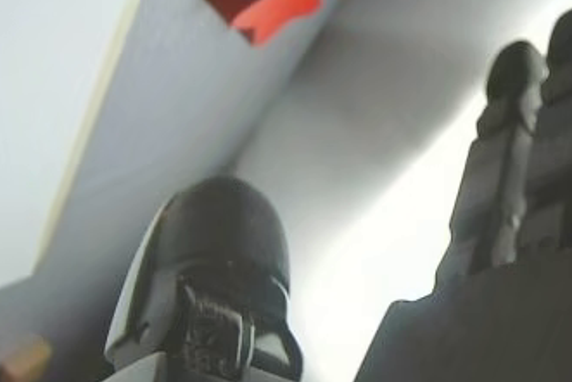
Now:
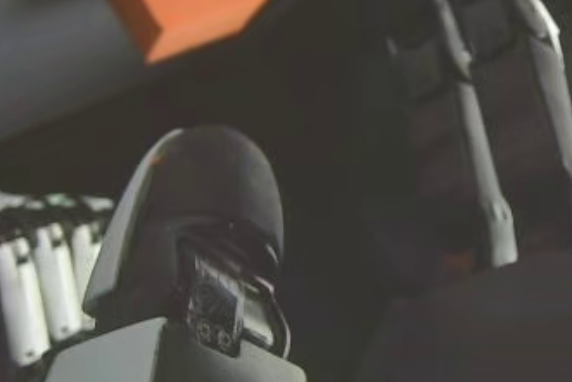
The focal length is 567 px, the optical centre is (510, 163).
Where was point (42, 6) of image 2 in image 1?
out of view
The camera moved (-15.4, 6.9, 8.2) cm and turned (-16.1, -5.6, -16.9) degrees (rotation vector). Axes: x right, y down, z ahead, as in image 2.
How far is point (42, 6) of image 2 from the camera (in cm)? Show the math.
In image 1: out of view, so can't triangulate
Depth by eye ≈ 31.8 cm
